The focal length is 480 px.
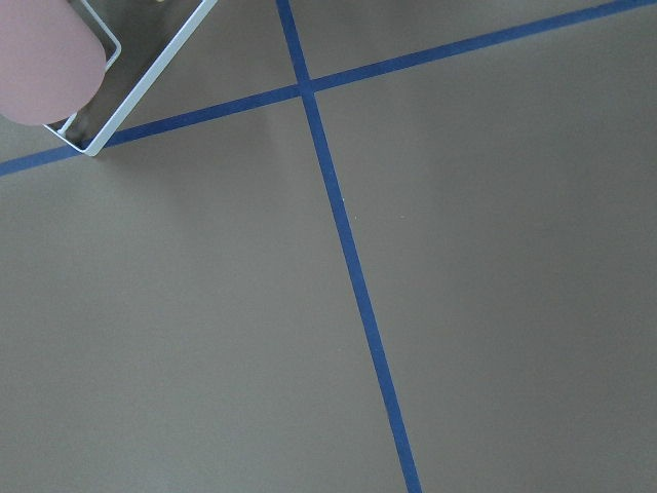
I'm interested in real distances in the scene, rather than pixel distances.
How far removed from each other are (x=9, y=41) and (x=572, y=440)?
0.44 m

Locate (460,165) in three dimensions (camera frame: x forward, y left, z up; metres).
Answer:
(0.363, -0.100, 0.063)

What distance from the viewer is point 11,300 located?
35.5 centimetres

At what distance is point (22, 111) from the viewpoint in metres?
0.28

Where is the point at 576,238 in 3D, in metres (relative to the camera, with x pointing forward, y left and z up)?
(0.362, -0.187, 0.008)

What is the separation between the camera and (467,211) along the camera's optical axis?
0.36 meters

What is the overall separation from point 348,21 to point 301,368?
26.6 centimetres

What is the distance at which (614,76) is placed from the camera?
36.7 cm

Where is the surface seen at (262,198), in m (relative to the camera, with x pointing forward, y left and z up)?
(0.360, 0.050, 0.038)

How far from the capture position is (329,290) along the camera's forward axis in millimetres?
358

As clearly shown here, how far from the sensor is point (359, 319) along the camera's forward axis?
358mm

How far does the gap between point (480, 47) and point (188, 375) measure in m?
0.33

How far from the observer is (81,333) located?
1.163 feet

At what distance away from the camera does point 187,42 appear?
364 millimetres

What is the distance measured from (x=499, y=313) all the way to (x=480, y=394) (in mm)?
62

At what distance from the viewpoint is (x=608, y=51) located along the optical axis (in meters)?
0.37

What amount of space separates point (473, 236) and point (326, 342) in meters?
0.14

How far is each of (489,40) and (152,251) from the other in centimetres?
30.2
